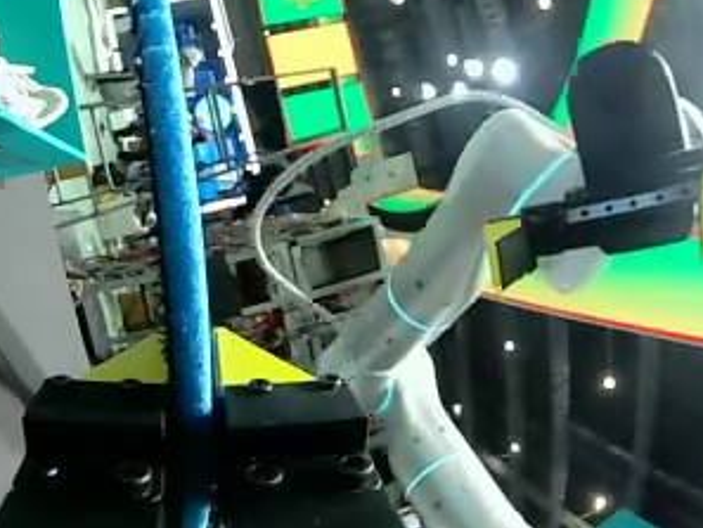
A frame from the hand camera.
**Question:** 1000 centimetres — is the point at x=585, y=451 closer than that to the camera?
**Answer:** Yes

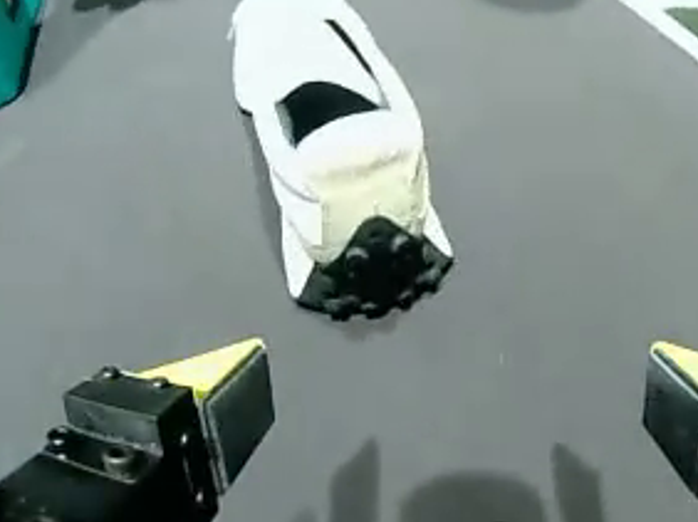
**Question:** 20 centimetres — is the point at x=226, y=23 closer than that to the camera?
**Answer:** No

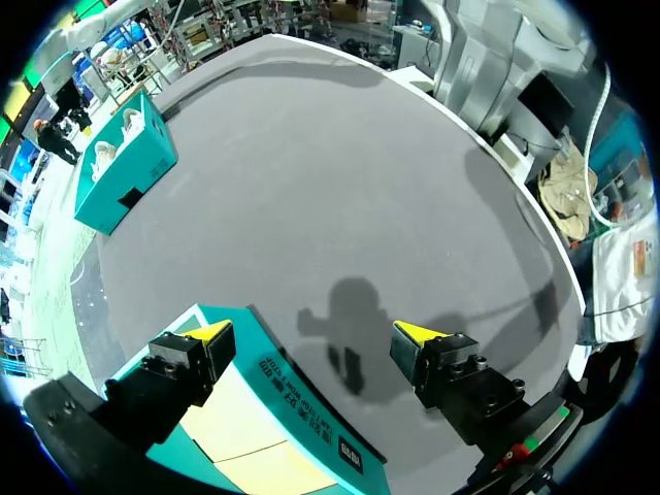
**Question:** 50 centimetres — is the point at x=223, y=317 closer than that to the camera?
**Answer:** Yes

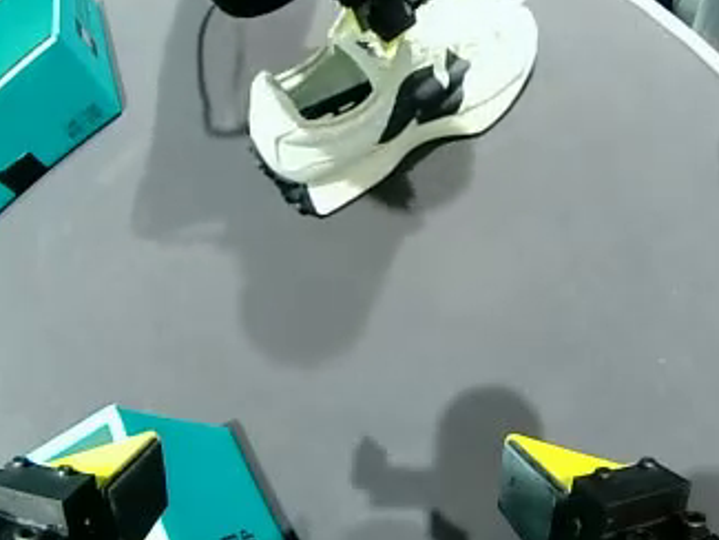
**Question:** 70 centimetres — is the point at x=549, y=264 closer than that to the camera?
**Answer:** Yes

